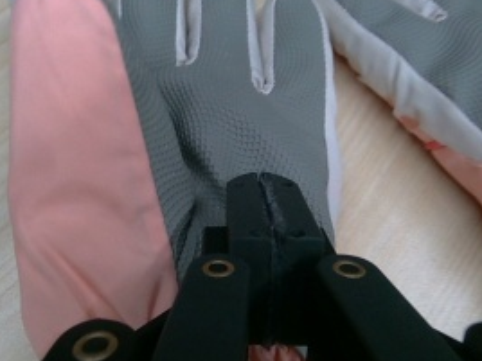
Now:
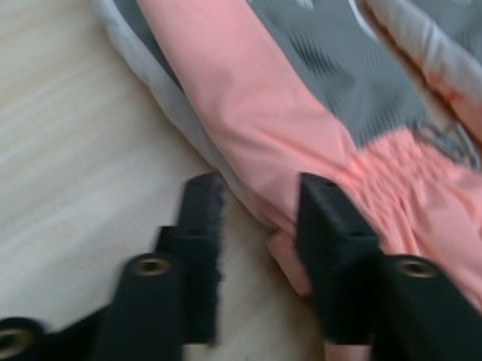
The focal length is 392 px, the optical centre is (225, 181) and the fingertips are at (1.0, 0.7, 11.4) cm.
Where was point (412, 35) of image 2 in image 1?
[376, 71]
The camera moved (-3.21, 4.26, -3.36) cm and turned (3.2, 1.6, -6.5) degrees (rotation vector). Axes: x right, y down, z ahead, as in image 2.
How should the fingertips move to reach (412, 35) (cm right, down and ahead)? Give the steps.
In image 1: (376, 71)
Lens distortion: small
With the camera's turn undone = (376, 71) rotated by (-3.2, -1.6, 6.5) degrees = (372, 112)
Disparity in y = 112 − 35 = 77 px
Pixels from centre = 112 − 181 = -69 px
Depth = (focal length × move down − pixels from centre × move ahead) ÷ disparity = (392 × 4.26 − (-69) × (-3.36)) ÷ 77 = (1669.92 − 231.84) ÷ 77 = 1438.08 ÷ 77 = 18.7 cm
Right of the camera ≈ 9.0 cm
Down from the camera ≈ -7.1 cm
From the fingertips = (right, down, depth) − fingertips = (9.0, -7.1, 18.7) − (1.0, 0.7, 11.4) = (8.0, -7.8, 7.3) cm
If I closed now, would that point be between the fingertips? no
